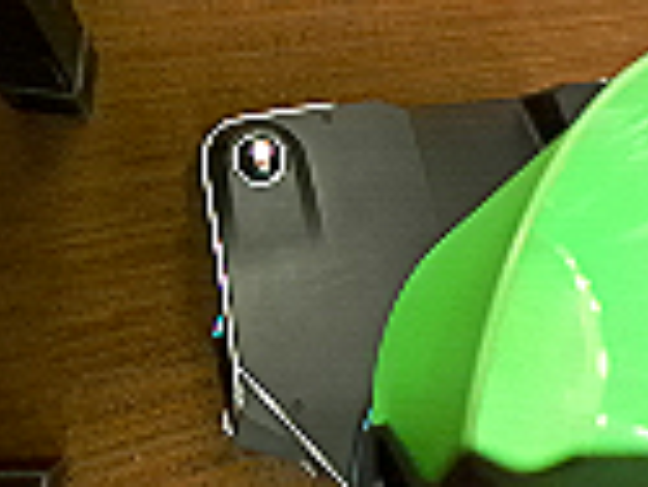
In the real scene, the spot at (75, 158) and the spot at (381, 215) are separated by 47 centimetres, point to point.
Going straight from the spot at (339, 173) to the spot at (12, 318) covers 50 centimetres.
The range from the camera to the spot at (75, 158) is 69 centimetres.
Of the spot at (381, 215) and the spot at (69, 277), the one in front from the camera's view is the spot at (381, 215).
